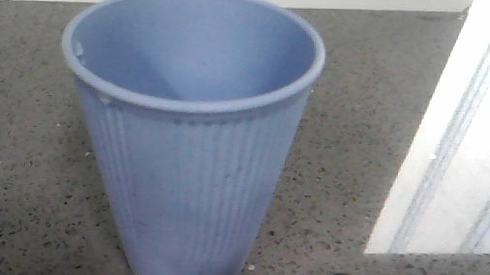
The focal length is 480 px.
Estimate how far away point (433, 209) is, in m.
0.256
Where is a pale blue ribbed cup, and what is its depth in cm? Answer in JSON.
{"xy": [195, 77], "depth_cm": 19.1}
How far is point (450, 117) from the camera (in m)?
0.324
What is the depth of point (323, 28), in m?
0.414
